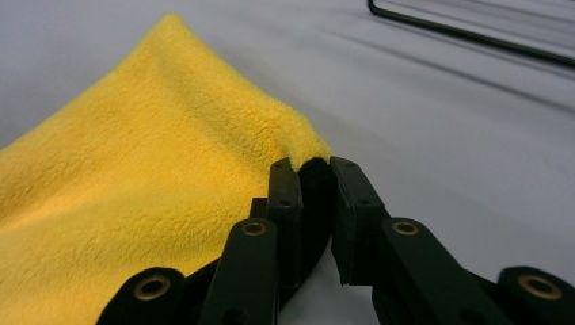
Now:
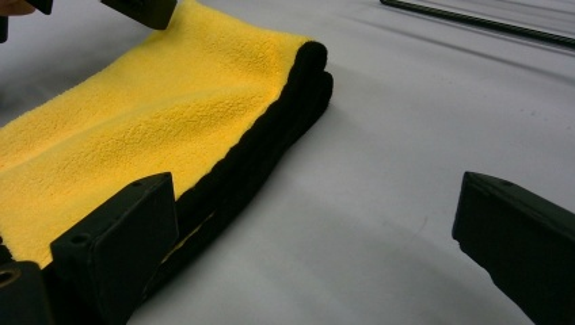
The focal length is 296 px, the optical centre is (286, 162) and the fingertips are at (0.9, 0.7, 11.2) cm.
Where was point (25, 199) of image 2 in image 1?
out of view
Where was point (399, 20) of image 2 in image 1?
[393, 38]
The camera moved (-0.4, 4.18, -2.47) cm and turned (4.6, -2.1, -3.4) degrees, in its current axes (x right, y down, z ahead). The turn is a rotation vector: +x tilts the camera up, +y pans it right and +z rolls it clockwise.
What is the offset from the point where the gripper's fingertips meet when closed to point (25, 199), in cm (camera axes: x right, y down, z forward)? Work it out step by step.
In image 1: out of view, so can't triangulate
Estimated depth ~ 15.3 cm
Right of the camera ~ -13.7 cm
Down from the camera ~ 2.0 cm
From the fingertips = (right, down, depth) - fingertips = (-13.7, 2.0, 15.3) - (0.9, 0.7, 11.2) = (-14.6, 1.3, 4.1) cm
Between the fingers? no
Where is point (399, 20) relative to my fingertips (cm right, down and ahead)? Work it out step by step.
In image 1: (393, 38)
Lens distortion: small
Corrected for the turn = (393, 38) rotated by (-4.6, 2.1, 3.4) degrees = (409, 70)
Shift in y = 70 - 20 = 50 px
Pixels from centre = 70 - 162 = -92 px
Depth = (focal length * move down - pixels from centre * move ahead) / shift = (296 * 4.18 - (-92) * (-2.47)) / 50 = (1237.28 - 227.24) / 50 = 1010.04 / 50 = 20.2 cm
Right of the camera = (x - centre x) * depth / focal length = (399 - 286) * 20.2 / 296 = 7.7 cm
Down from the camera = (y - centre y) * depth / focal length = (20 - 162) * 20.2 / 296 = -9.7 cm
From the fingertips = (right, down, depth) - fingertips = (7.7, -9.7, 20.2) - (0.9, 0.7, 11.2) = (6.8, -10.4, 9.0) cm
Between the fingers? no
